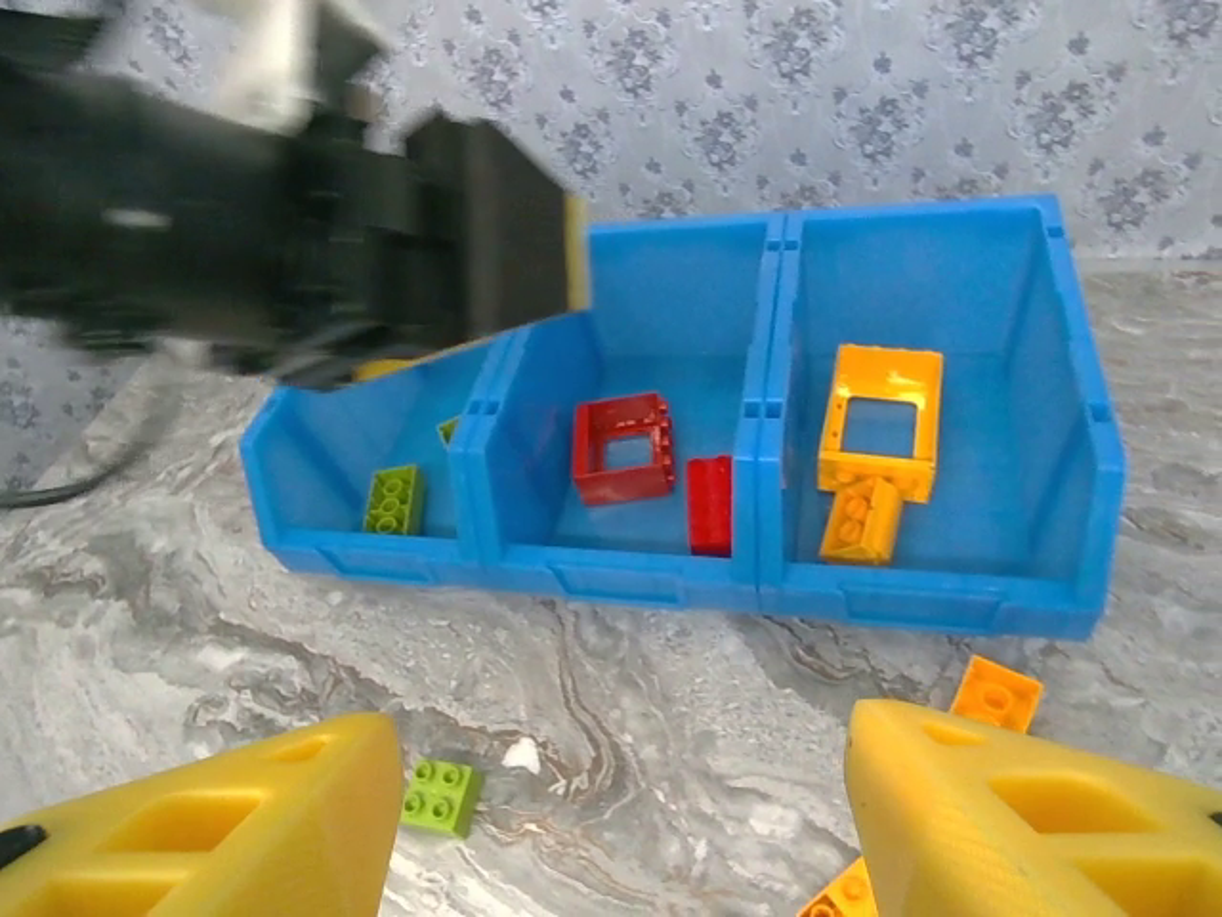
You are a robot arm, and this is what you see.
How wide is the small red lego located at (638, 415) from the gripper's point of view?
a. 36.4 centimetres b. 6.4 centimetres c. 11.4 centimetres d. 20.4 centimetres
b.

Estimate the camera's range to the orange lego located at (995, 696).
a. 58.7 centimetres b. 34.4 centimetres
b.

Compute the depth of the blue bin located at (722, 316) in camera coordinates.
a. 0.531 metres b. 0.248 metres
a.

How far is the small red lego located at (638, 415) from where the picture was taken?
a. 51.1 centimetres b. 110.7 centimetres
a.

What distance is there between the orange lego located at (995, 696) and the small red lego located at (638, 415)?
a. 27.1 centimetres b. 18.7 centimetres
a.

